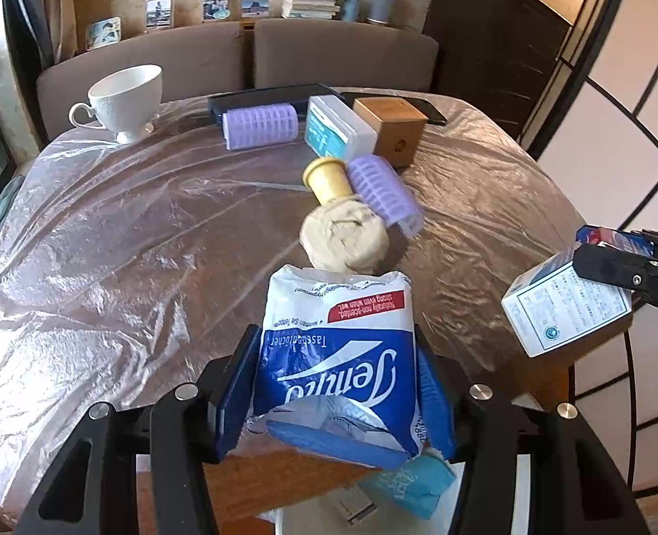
closest between the grey sofa at (345, 49) and the brown box at (393, 129): The brown box
depth of the tablet box at (561, 309): 14 cm
camera depth of the yellow cap at (327, 177): 22 cm
